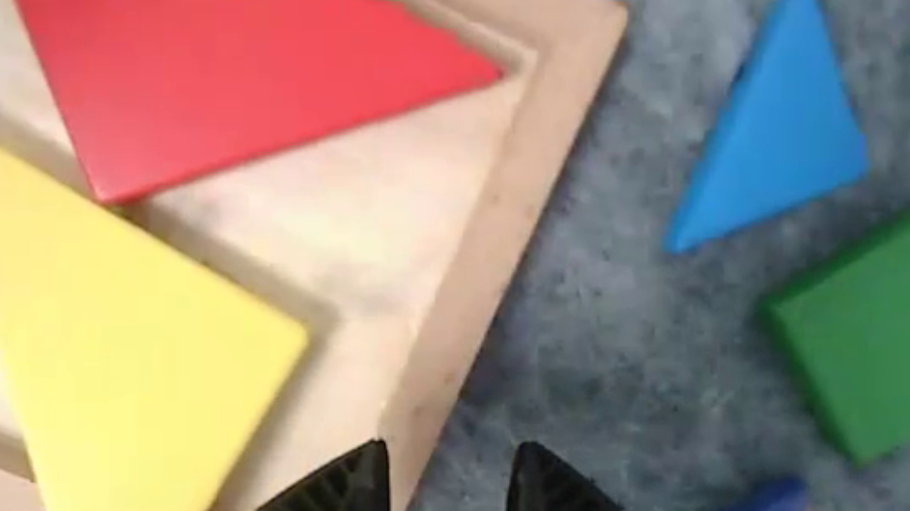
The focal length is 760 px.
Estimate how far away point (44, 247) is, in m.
0.13
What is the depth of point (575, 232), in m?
0.14
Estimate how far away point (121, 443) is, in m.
0.13
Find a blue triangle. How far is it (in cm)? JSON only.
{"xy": [773, 116], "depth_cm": 12.4}
